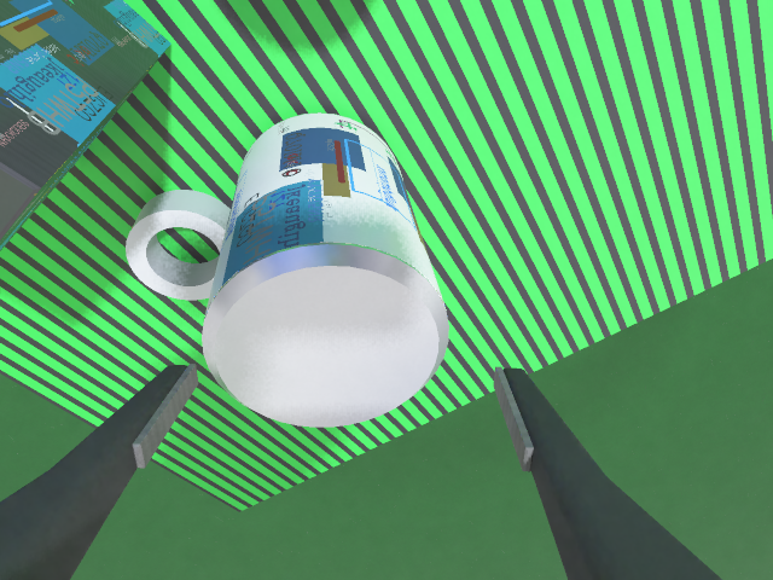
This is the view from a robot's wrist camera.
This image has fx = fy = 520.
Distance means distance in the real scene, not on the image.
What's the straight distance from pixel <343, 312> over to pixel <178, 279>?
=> 13.2 centimeters.
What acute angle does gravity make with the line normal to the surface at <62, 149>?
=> 90°.
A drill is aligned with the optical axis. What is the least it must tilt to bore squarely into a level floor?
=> 38°.
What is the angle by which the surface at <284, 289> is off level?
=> 0°.
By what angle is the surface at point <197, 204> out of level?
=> 90°.
